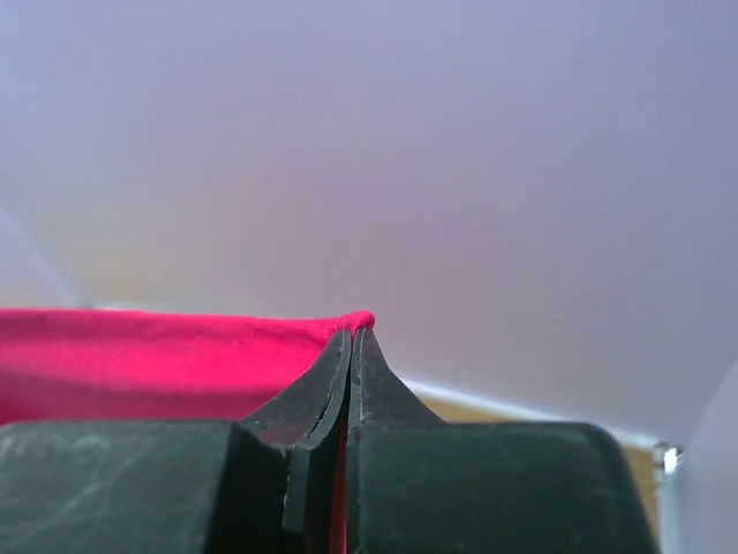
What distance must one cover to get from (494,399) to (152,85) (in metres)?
0.619

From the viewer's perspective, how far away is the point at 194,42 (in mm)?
454

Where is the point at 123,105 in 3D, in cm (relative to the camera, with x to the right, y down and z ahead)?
(-29.8, -21.1, 54.5)

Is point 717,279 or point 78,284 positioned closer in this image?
point 717,279

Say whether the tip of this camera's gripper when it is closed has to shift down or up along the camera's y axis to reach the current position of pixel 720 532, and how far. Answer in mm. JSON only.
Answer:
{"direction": "down", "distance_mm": 239}

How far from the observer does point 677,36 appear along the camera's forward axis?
330mm

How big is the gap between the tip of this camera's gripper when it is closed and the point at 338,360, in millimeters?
37

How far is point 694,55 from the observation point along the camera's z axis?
0.334m

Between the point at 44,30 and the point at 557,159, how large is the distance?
1.871ft

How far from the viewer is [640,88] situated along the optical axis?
35.8 cm

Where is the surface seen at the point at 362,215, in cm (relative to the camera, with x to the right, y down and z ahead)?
(-1.0, -7.6, 53.5)

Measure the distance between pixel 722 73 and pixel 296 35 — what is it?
34.6 centimetres

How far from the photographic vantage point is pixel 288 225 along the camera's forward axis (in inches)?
23.22

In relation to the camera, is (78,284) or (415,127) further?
(78,284)

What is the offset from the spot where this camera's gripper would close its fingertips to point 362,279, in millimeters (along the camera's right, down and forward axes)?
(-6, -20, 462)

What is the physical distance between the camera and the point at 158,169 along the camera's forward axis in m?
0.600

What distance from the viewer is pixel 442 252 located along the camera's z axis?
20.93 inches

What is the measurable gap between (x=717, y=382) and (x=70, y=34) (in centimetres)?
83.0

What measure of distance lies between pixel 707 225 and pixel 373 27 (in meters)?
0.346

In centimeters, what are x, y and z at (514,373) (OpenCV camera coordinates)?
(20.0, 12.9, 63.4)

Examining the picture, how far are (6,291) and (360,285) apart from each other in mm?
778

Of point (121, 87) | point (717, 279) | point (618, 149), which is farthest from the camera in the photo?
point (121, 87)

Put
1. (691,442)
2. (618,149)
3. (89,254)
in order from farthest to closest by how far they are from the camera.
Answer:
(89,254), (691,442), (618,149)

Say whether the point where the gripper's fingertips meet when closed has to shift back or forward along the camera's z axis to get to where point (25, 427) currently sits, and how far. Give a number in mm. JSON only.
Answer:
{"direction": "back", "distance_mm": 115}

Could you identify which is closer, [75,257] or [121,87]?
[121,87]

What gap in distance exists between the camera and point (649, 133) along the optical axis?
0.375 m

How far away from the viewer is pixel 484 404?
705 mm
